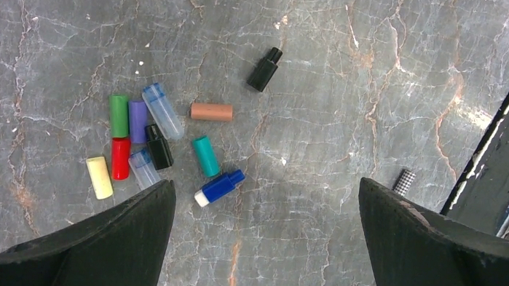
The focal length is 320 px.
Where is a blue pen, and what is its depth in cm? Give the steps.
Position in the image: (221, 185)
Edge pixels: (196, 200), (242, 173)
Size in the image = sqrt((242 - 196)^2 + (200 - 173)^2) = 53 px
Physical size ≈ 4.1 cm
Distance = focal length * physical size / size in the image = 320 * 4.1 / 53 = 24.8 cm
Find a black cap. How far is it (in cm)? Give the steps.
Position in the image: (159, 147)
Edge pixels: (150, 125), (165, 167)
Size in the image = sqrt((165 - 150)^2 + (167 - 125)^2) = 45 px
Physical size ≈ 3.3 cm
Distance = focal length * physical size / size in the image = 320 * 3.3 / 45 = 23.5 cm
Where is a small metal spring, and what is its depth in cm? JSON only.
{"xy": [407, 176], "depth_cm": 28.1}
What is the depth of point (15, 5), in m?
0.208
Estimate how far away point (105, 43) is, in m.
0.221
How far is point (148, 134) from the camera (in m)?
0.232
